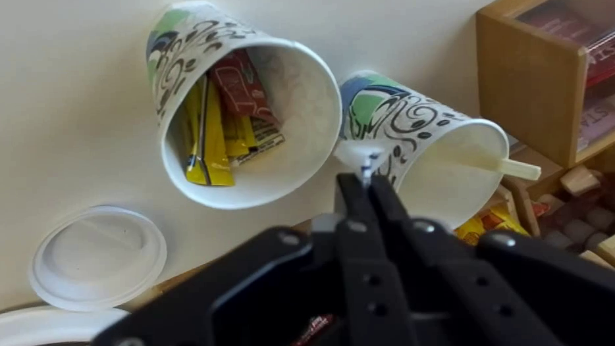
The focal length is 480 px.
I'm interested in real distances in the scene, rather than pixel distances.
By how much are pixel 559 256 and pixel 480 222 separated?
36.2cm

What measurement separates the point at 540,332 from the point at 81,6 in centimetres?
26.4

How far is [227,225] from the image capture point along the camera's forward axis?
39.8 cm

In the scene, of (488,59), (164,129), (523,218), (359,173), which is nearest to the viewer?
(359,173)

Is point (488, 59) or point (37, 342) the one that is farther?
point (488, 59)

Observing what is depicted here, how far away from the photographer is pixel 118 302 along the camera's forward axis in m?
0.375

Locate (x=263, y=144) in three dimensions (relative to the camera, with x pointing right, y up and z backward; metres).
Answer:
(-0.024, 0.016, -0.262)

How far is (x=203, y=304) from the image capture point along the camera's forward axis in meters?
0.096

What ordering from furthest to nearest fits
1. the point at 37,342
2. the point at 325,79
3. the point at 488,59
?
the point at 488,59, the point at 37,342, the point at 325,79

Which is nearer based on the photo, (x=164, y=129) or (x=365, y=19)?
(x=164, y=129)

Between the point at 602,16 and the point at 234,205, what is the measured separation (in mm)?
308

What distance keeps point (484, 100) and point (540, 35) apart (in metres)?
0.096

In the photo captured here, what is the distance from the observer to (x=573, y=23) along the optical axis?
14.41 inches

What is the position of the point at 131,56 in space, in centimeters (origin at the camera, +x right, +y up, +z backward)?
(-10.7, 7.0, -28.3)

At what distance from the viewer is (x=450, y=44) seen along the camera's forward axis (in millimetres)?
397

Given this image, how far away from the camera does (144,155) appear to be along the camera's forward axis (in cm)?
32.5

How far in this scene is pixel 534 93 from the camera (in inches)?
15.16

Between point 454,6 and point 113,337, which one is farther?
point 454,6

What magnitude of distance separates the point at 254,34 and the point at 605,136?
0.327 metres

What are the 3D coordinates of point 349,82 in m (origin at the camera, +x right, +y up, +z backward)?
(0.031, 0.068, -0.360)

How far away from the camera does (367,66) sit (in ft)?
1.211

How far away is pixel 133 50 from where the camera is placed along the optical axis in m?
0.281

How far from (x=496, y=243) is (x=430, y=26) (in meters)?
0.291
